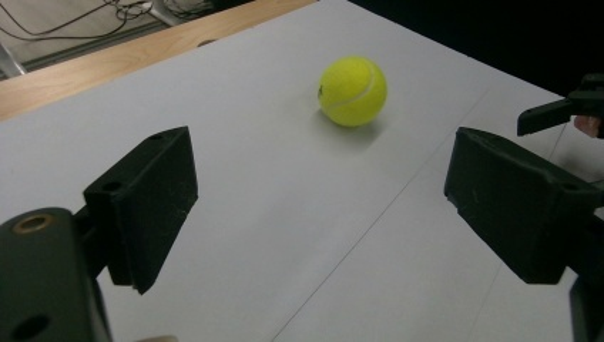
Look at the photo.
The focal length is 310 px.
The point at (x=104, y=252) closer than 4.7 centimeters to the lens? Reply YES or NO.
NO
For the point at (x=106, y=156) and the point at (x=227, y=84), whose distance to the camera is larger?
The point at (x=227, y=84)
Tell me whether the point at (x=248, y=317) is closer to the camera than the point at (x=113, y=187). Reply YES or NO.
NO
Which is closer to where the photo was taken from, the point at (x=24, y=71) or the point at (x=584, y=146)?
The point at (x=584, y=146)
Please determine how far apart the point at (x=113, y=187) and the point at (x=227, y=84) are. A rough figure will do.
About 30 centimeters
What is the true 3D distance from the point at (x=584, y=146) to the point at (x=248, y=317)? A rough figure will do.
About 40 centimeters
